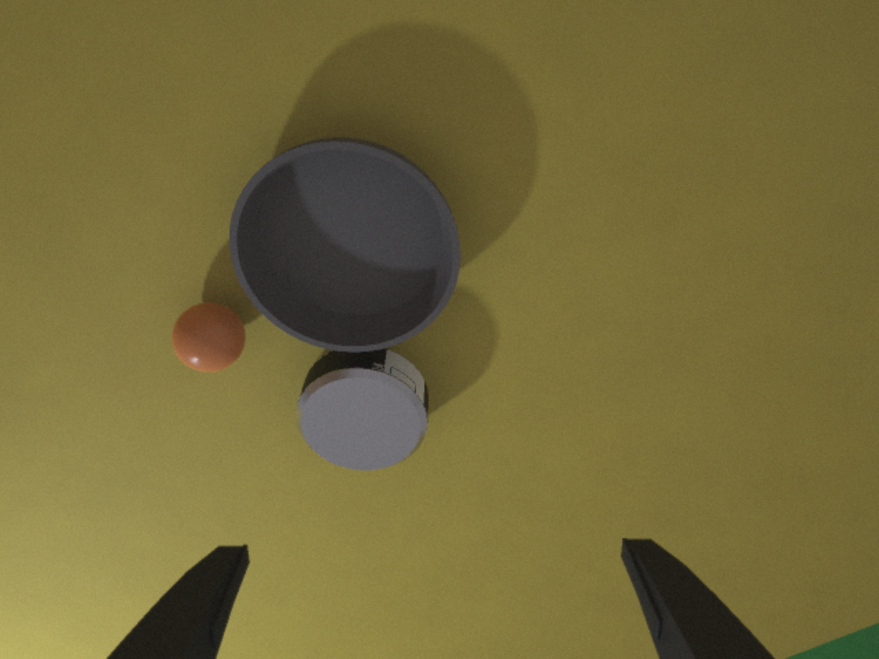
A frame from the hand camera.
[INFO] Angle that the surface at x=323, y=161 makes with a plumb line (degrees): 90
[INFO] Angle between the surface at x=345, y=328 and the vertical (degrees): 15
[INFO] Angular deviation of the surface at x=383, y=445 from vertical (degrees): 90
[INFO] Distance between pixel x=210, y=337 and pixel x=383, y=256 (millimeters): 112
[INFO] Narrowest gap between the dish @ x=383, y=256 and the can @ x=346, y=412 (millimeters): 11
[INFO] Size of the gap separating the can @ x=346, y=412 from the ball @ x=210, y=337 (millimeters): 44
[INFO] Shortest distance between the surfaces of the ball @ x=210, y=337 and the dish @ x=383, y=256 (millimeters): 22
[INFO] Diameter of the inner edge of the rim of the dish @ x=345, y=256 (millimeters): 119
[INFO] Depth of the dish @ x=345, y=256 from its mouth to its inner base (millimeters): 27
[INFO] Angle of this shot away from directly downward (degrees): 32
